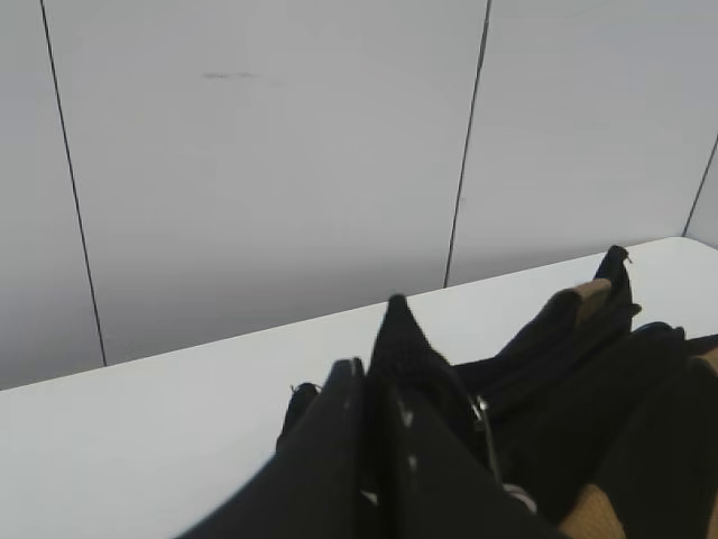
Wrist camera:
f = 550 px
What depth would a depth sensor at the camera report for the spot at pixel column 6, row 378? Roughly is fine. Write numbers in words. Fifty-six centimetres
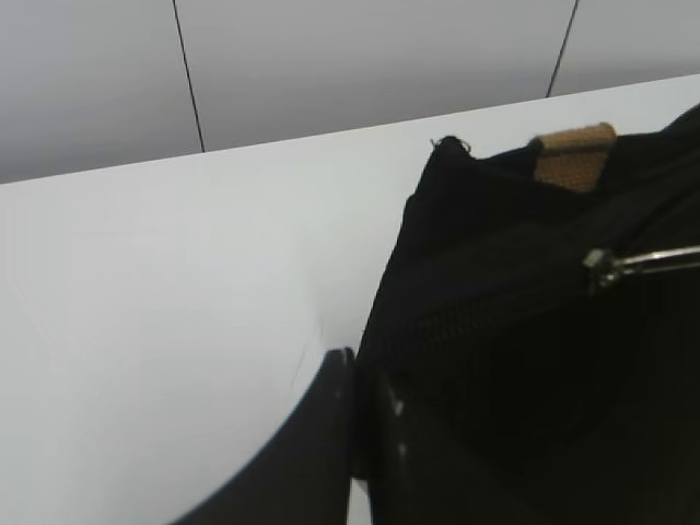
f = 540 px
What depth would a depth sensor at the camera report for the spot at pixel column 144, row 326? Roughly is fine. Write numbers in words. Thirty-six centimetres
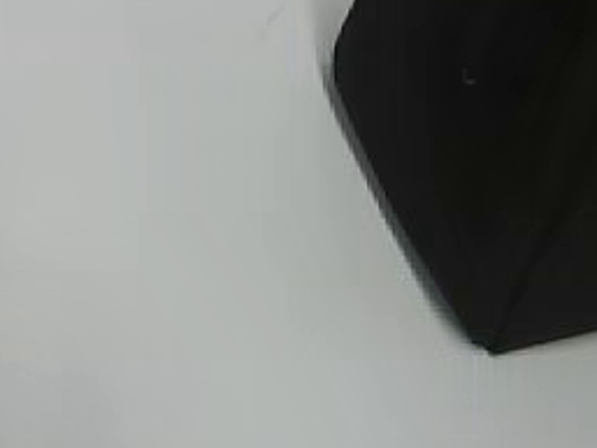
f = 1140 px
What depth would a depth sensor at the camera report for the spot at pixel column 491, row 349? Roughly is fine. Write numbers in words. Forty-two centimetres
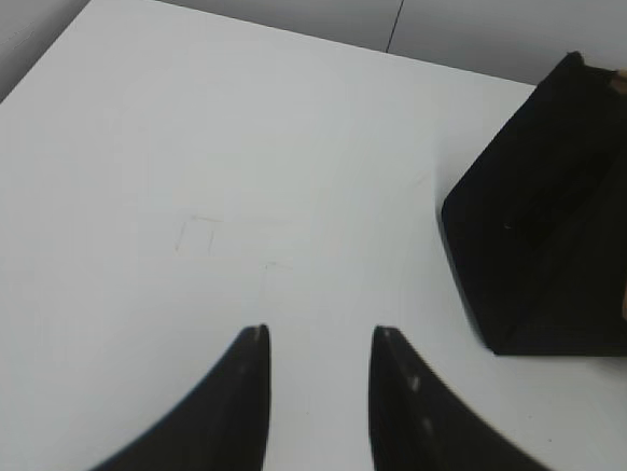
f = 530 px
What depth would a depth sensor at the camera report for the spot at pixel column 284, row 442? Roughly is fine. Write numbers in words. Thirty-six centimetres
